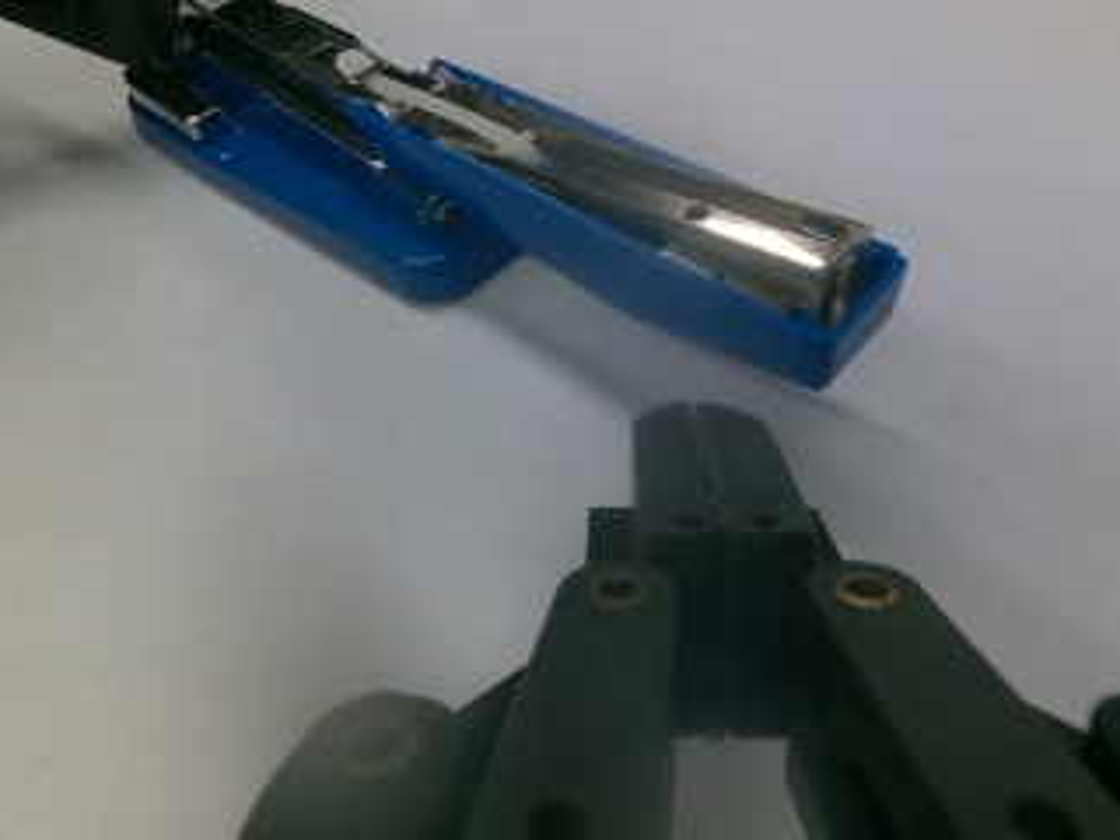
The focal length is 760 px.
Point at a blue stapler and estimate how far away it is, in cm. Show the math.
Location: (421, 169)
Edge pixels: (383, 286), (466, 71)
Apparent size = sqrt((466 - 383)**2 + (286 - 71)**2) = 230 px
Physical size ~ 4.9 cm
Depth = focal length * physical size / apparent size = 760 * 4.9 / 230 = 16.2 cm
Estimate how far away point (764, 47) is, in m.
0.224
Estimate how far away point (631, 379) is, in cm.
14.9
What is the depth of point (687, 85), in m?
0.213
